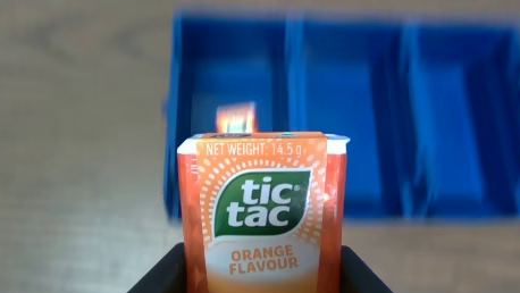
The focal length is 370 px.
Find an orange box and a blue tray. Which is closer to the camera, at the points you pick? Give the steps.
Orange box: pixel (261, 178), depth ≈ 8.0 cm
Blue tray: pixel (413, 86), depth ≈ 30.0 cm
Comparison: 8.0 < 30.0
Closer: orange box
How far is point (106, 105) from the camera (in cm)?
35.9
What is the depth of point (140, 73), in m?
0.372
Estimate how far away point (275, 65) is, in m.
0.367
